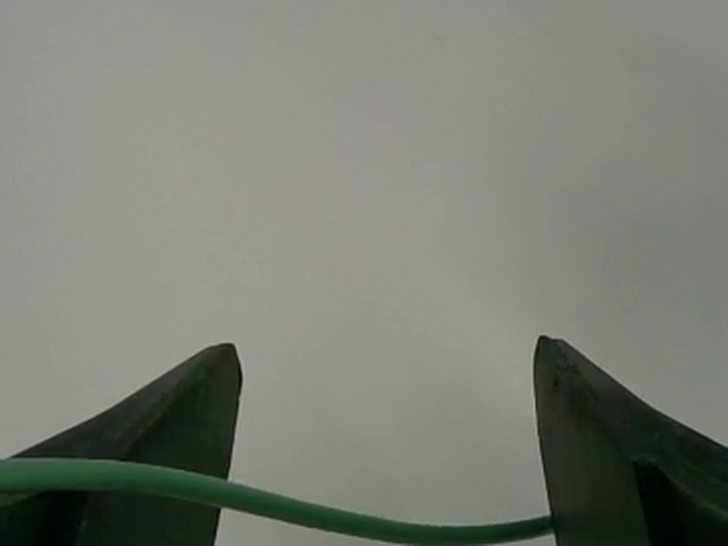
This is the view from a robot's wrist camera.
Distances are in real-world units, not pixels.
Euclidean distance the point at 726,476 to the point at 692,448:
0.9 cm
the point at 91,468 camera distance:
8.9 cm
the point at 692,448 vs the point at 347,251 nearer:
the point at 692,448
the point at 83,263 vs the point at 726,476 farther:
the point at 83,263
measured distance the point at 568,470 to the point at 478,388:
15.6 cm
the point at 478,388 observed depth:
27.2 cm
the point at 568,470 camera distance:
11.7 cm
